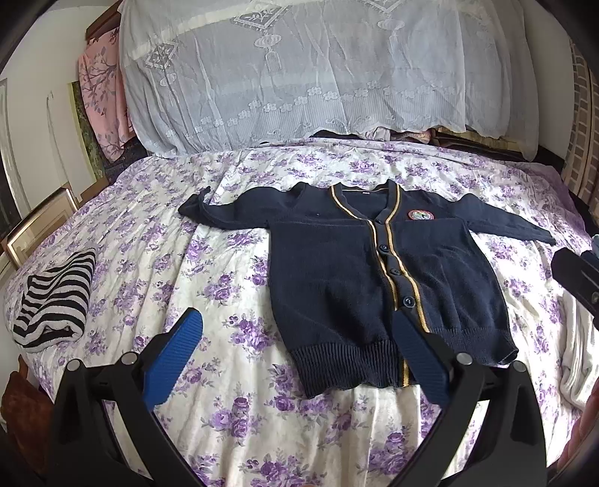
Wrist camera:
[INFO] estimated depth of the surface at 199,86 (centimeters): 69.0
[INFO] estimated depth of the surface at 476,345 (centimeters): 17.8
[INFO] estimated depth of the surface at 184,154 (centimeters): 90.4
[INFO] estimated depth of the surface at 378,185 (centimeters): 49.6
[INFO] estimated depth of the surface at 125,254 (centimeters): 37.1
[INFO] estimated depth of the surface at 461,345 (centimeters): 18.4
